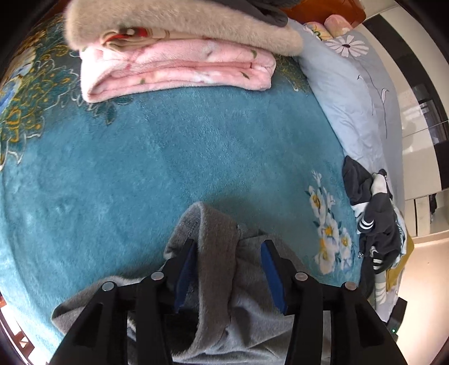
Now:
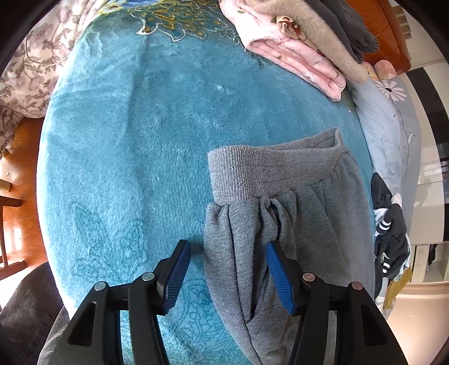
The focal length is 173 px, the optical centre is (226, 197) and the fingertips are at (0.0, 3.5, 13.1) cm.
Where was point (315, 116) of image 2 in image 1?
[217, 142]
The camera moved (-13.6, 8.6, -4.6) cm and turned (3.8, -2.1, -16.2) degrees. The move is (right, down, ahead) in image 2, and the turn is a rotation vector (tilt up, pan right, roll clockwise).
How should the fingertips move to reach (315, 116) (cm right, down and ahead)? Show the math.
Match in image 1: (217, 142)
Lens distortion: too large to triangulate
Estimated depth ≈ 23.8 cm
Right of the camera ≈ 14.8 cm
Down from the camera ≈ -13.4 cm
From the fingertips = (right, down, depth) - fingertips = (14.8, -13.4, 23.8) - (0.0, 3.5, 13.1) = (14.8, -16.9, 10.7) cm
Between the fingers? no
